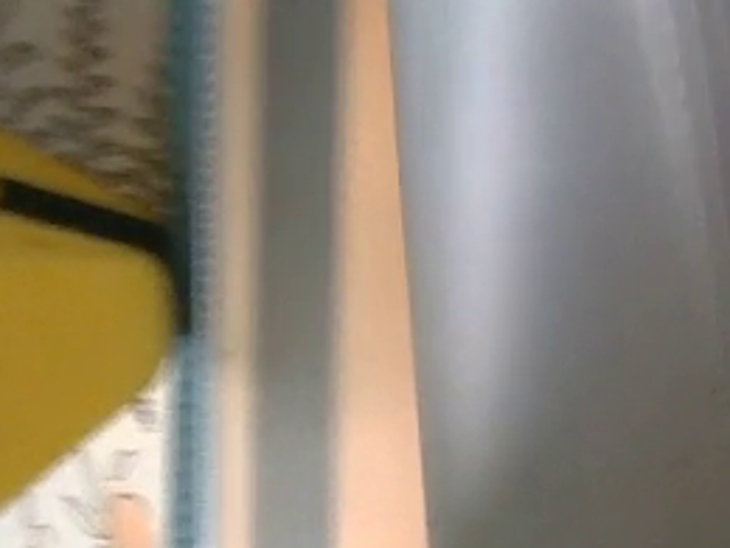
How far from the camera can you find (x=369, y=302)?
0.116 meters

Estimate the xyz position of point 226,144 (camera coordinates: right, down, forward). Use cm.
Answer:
(-1.5, -1.5, 13.1)

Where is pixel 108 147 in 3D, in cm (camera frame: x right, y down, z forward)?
(-3.5, -1.7, 16.1)

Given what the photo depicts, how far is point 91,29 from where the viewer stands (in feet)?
0.529

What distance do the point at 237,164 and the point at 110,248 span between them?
0.017 metres

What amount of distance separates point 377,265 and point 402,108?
0.90 inches

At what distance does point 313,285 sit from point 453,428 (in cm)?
3.3

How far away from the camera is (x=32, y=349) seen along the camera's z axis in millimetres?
119

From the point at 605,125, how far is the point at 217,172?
0.058 m

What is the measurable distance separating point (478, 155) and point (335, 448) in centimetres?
4.4

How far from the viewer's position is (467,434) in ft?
0.306

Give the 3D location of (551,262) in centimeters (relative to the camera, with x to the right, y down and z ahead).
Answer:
(1.5, -0.1, 8.8)

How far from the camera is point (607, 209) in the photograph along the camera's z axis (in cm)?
8.8

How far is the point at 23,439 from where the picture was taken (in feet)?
0.396

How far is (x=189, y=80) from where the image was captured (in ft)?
0.456

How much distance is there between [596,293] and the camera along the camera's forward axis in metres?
0.088

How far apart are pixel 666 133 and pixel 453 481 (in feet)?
0.114

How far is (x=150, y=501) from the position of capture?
164 mm
